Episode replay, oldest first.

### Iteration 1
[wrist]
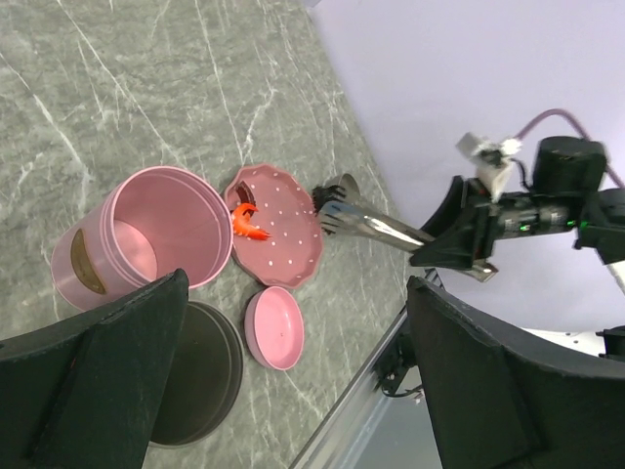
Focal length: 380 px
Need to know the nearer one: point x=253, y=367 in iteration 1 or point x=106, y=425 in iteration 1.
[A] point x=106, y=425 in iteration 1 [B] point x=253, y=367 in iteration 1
[A]
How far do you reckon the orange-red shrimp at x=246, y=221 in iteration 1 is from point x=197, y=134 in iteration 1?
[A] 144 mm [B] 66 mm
[A]

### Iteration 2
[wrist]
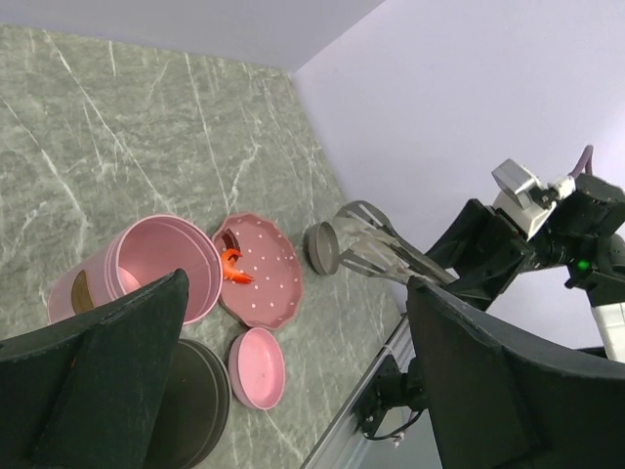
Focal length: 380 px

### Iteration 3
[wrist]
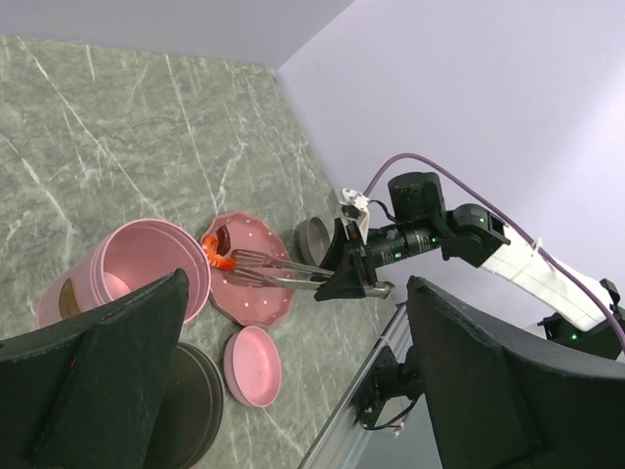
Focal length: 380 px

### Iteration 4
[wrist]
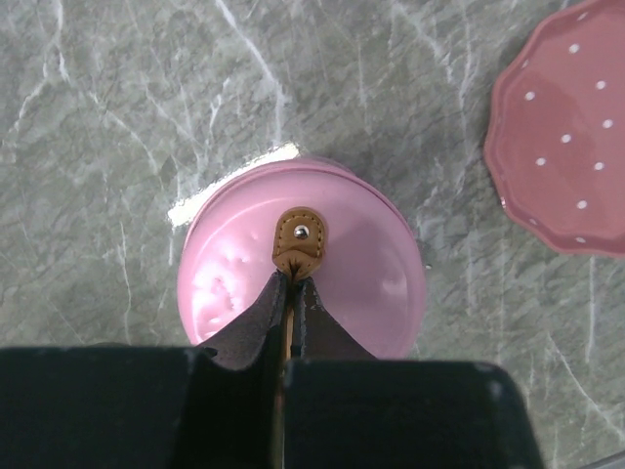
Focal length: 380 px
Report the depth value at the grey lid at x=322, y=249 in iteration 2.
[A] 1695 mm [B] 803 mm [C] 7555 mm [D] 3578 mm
[B]
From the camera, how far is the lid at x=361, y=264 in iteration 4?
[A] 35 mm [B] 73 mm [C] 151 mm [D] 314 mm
[C]
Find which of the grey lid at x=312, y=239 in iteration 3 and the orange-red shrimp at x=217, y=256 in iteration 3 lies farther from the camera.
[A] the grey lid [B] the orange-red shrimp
[A]
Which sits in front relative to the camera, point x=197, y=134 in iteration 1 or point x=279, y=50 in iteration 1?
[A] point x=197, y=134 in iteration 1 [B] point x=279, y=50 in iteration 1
[A]
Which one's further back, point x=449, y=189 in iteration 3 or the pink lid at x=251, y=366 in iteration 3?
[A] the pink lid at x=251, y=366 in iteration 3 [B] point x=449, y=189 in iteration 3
[B]
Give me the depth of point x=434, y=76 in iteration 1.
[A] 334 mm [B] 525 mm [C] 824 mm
[C]
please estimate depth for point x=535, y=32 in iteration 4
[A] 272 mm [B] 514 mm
[A]
